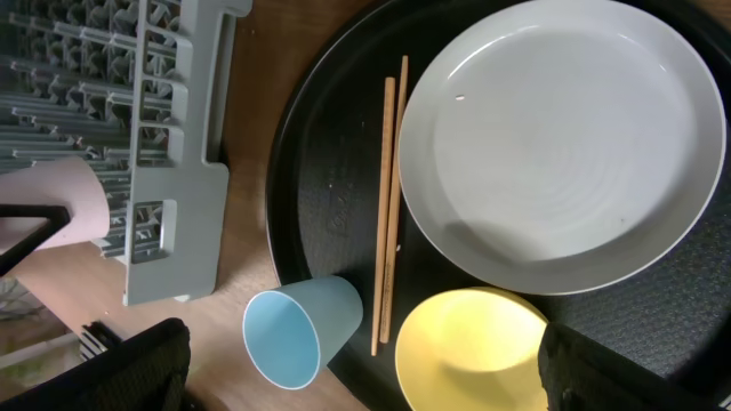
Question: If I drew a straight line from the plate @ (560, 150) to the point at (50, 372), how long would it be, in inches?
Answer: around 112.6 inches

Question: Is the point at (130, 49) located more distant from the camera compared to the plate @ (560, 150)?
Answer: yes

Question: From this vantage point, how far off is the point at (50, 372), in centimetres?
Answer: around 211.2 centimetres

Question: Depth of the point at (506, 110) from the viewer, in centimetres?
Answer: around 25.9 centimetres

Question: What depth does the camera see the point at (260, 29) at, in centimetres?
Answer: around 36.7 centimetres

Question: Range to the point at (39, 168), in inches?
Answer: around 12.6 inches

